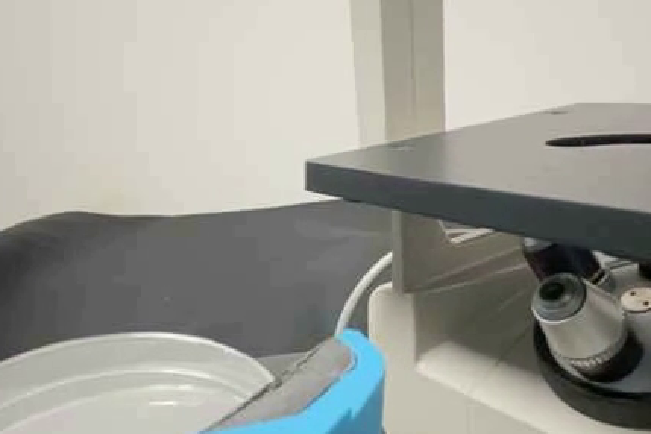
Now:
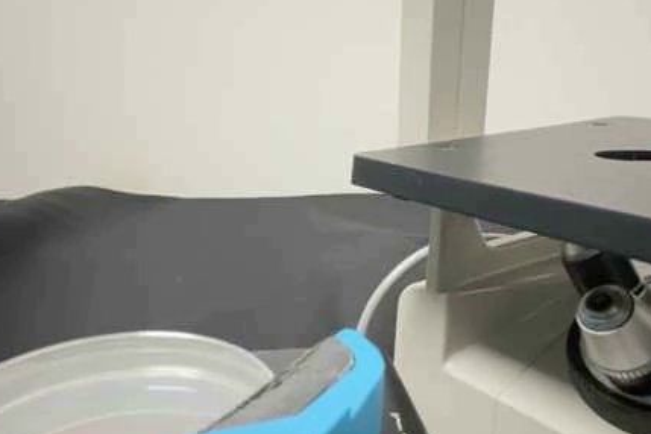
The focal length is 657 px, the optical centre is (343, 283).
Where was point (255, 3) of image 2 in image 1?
[228, 18]
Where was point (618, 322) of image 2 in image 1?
[571, 310]
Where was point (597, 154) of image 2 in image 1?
[548, 142]
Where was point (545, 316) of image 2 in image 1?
[513, 309]
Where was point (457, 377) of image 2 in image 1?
[429, 376]
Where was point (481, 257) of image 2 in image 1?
[446, 254]
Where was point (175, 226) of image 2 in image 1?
[161, 245]
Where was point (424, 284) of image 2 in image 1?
[390, 286]
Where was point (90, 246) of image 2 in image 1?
[77, 271]
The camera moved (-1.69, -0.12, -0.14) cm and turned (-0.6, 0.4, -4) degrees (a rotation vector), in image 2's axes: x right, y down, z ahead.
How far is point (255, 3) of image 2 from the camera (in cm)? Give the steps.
In image 1: (228, 18)
Lens distortion: small
Without the rotation = (228, 18) rotated by (0.6, -0.4, 4) degrees = (242, 2)
Shift in x = 242 - 255 = -13 px
Pixels from centre = 242 - 343 = -101 px
Depth = (focal length * move right - pixels from centre * move ahead) / shift = (657 * (-1.69) - (-101) * (-0.14)) / (-13) = (-1110.33 - 14.14) / (-13) = -1124.47 / (-13) = 86.5 cm
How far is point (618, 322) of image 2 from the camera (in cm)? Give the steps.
In image 1: (571, 310)
Lens distortion: small
Without the rotation = (571, 310) rotated by (0.6, -0.4, 4) degrees = (564, 319)
Shift in x = 564 - 618 = -54 px
Pixels from centre = 564 - 343 = 221 px
Depth = (focal length * move right - pixels from centre * move ahead) / shift = (657 * (-1.69) - 221 * (-0.14)) / (-54) = (-1110.33 - (-30.94)) / (-54) = -1079.39 / (-54) = 20.0 cm
